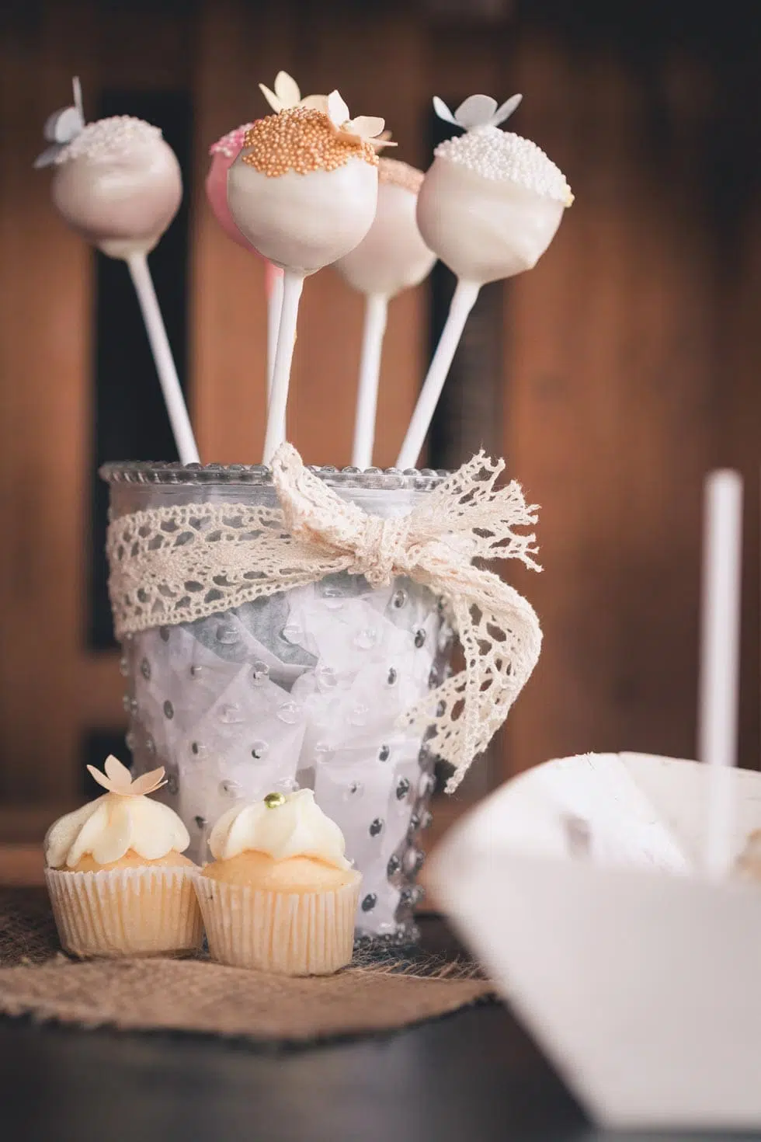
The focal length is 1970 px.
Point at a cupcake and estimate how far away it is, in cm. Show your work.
Position in the image: (122, 872)
Opposite edges: (109, 757), (133, 954)
Span in the image = √((133 - 109)² + (954 - 757)²) = 198 px
True span ≈ 5.2 cm
Depth = focal length × true span / span in the image = 1970 × 5.2 / 198 = 51.7 cm
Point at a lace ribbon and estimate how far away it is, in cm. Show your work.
Position in the image: (350, 544)
Opposite edges: (111, 530), (535, 616)
Span in the image = √((535 - 111)² + (616 - 530)²) = 433 px
True span ≈ 11.9 cm
Depth = focal length × true span / span in the image = 1970 × 11.9 / 433 = 54.1 cm
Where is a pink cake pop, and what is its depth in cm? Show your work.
Position in the image: (123, 216)
Opposite edges: (75, 79), (195, 459)
Span in the image = √((195 - 75)² + (459 - 79)²) = 398 px
True span ≈ 11.8 cm
Depth = focal length × true span / span in the image = 1970 × 11.8 / 398 = 58.4 cm
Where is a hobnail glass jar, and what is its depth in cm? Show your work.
Position in the image: (293, 690)
Opposite edges: (194, 467), (406, 940)
Span in the image = √((406 - 194)² + (940 - 467)²) = 518 px
True span ≈ 14.4 cm
Depth = focal length × true span / span in the image = 1970 × 14.4 / 518 = 54.8 cm
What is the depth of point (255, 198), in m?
0.523
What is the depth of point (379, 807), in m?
0.552
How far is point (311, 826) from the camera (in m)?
0.507
